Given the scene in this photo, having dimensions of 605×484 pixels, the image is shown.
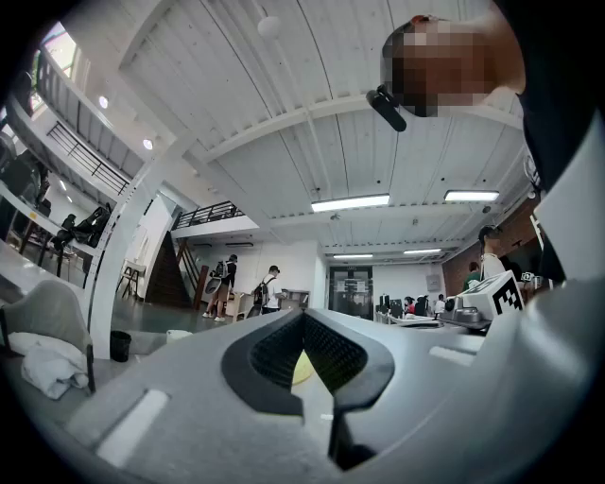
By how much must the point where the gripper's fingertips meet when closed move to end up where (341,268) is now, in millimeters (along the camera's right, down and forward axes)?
(1833, 1249, 6310)

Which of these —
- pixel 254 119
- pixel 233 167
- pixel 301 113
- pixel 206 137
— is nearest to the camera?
pixel 301 113

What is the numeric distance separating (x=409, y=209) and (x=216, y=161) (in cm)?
385.0

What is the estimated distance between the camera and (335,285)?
6226mm

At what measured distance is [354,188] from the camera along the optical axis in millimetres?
2414

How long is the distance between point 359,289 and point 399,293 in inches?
68.47

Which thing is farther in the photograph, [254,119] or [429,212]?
[429,212]

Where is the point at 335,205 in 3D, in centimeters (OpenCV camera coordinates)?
(53.3, -57.1, 223.1)

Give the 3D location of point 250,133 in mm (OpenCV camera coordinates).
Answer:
(-639, -1323, 1458)

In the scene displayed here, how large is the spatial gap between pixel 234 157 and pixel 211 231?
3.21 meters

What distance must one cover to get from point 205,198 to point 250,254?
5588 mm

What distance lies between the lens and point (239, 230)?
3.88m

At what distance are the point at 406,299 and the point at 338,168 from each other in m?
4.16

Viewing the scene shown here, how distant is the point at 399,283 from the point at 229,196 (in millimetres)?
6846

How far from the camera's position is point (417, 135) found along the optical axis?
51.83 inches

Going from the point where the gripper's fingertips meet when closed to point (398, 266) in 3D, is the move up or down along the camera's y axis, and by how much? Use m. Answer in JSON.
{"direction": "down", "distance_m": 1.076}

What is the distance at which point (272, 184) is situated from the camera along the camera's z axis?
254.2 centimetres

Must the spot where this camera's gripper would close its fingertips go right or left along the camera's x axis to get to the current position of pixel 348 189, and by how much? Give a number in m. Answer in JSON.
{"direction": "right", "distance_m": 0.839}

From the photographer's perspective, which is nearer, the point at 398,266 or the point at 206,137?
the point at 206,137

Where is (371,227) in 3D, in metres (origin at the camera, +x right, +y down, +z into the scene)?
(1.829, -0.362, 3.560)

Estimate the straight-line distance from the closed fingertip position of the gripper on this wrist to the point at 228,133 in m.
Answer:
2.40

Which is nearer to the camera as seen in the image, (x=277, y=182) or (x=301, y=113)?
(x=301, y=113)

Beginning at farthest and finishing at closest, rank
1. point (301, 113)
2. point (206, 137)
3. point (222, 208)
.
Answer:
point (222, 208) → point (206, 137) → point (301, 113)

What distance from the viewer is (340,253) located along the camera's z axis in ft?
14.74

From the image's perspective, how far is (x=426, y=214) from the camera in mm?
2451

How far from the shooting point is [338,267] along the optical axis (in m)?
6.49

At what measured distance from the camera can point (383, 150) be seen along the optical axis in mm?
1661
